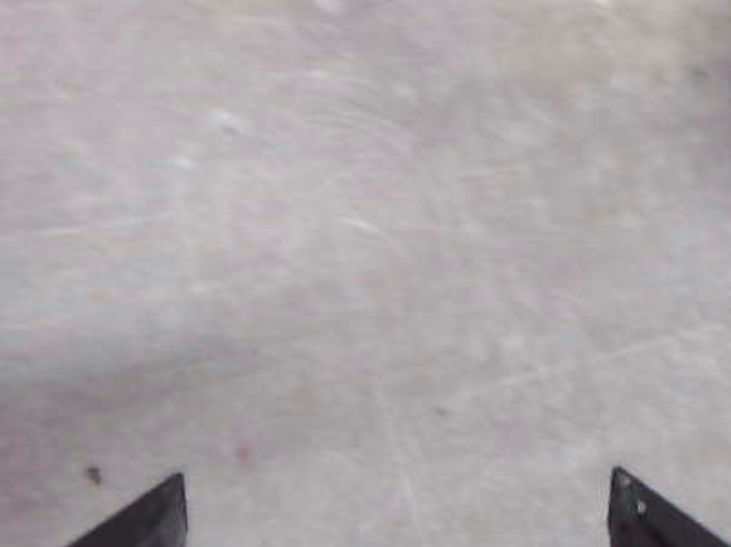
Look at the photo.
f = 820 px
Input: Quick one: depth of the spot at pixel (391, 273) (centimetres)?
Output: 29.8 cm
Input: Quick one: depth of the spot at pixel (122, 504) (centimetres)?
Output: 24.9 cm
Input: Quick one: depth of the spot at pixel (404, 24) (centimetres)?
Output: 33.4 cm
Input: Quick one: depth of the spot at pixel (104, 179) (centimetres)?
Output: 27.9 cm
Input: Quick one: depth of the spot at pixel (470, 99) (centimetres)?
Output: 33.2 cm
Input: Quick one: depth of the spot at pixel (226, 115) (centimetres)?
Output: 29.9 cm
